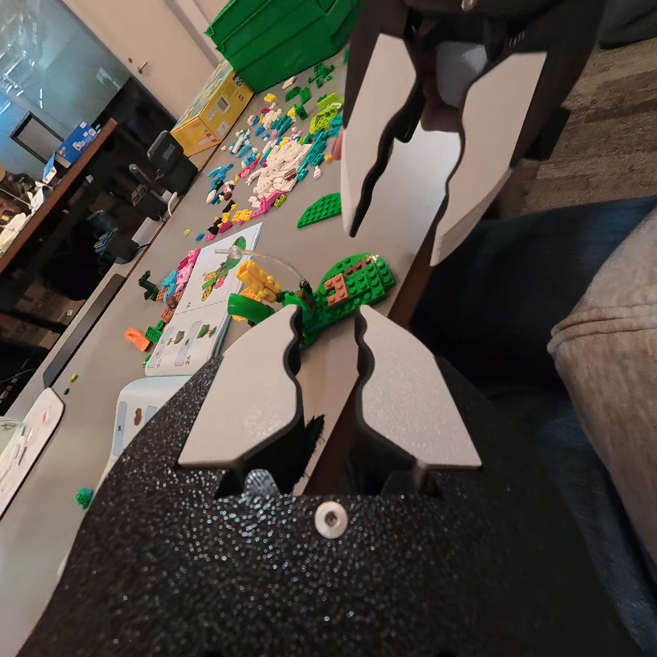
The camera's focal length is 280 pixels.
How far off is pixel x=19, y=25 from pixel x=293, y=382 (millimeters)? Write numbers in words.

four thousand five hundred thirty-two millimetres

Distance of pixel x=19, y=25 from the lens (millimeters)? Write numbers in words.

two thousand four hundred fifty-six millimetres

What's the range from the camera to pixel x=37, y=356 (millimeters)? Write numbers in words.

one thousand four hundred eight millimetres

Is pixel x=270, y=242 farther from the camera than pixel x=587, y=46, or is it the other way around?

pixel x=270, y=242

